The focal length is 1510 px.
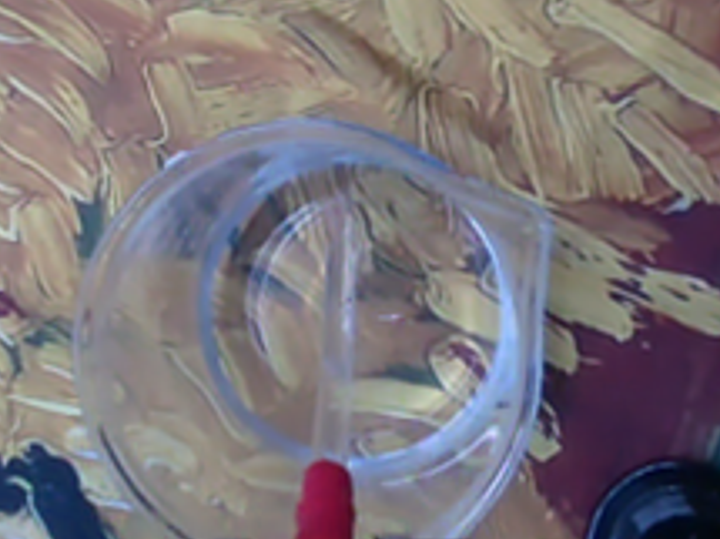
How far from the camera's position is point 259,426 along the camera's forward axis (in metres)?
0.382

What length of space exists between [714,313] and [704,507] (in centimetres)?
4.7

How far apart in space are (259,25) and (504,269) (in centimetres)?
8.7

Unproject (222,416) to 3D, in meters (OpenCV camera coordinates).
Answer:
(-0.034, 0.037, 0.382)

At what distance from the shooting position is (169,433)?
0.383 meters

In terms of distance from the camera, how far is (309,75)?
37.7 cm

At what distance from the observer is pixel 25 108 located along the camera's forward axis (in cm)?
38.2

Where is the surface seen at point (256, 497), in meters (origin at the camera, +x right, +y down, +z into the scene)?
(-0.026, 0.056, 0.382)

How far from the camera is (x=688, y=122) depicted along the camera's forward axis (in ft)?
1.218

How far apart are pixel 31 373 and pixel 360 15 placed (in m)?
0.123

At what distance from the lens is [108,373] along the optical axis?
38.4cm

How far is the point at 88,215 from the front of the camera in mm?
383

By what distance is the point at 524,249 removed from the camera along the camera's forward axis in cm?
37.6

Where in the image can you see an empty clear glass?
[132,316]

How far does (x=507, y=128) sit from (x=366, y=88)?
0.036 m

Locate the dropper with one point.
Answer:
(323, 527)
